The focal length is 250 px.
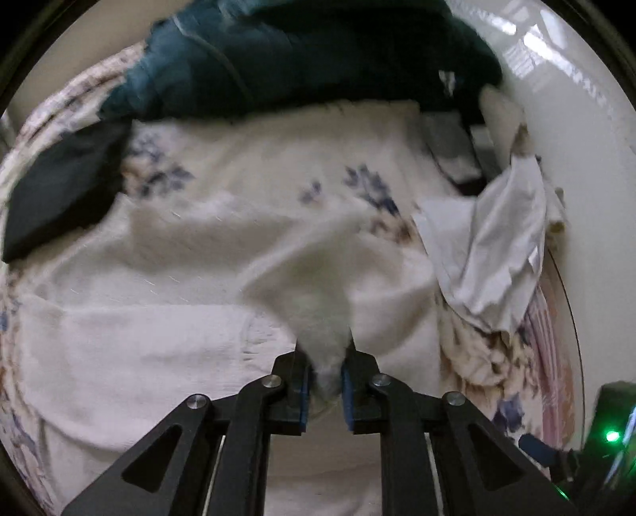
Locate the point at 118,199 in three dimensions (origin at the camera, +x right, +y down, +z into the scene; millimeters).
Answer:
(-226, -77, 195)

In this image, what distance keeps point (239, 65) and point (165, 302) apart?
11.99 inches

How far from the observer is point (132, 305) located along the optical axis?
168mm

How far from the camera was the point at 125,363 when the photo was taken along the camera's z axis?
5.72 inches

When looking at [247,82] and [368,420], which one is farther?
[247,82]

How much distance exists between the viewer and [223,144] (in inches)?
9.97

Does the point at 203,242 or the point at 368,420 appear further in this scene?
the point at 203,242

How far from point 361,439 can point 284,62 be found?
0.44 m

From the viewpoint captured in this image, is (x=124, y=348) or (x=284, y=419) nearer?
(x=284, y=419)

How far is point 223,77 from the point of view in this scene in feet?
0.76

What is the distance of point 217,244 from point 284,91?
258 mm

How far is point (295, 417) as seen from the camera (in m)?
0.07

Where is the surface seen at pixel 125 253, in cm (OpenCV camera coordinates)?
(-18.1, -1.4, 17.4)

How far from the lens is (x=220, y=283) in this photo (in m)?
0.18

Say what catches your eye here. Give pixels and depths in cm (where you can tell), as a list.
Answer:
- floral bedspread (238, 178): 24.0 cm
- white knit sweater (139, 341): 15.9 cm
- dark teal garment (298, 55)
- crumpled pale cloth (496, 254): 20.6 cm
- folded black garment (59, 190)

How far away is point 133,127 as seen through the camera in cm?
24.0

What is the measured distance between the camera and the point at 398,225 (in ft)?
0.79

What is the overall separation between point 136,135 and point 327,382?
389mm
